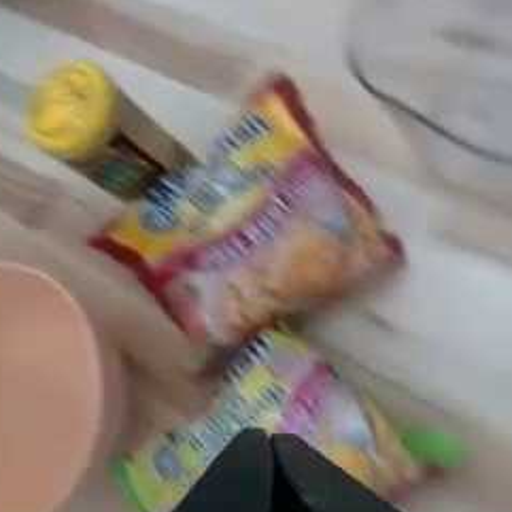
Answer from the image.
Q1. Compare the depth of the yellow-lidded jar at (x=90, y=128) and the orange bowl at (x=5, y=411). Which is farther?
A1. The orange bowl is further away.

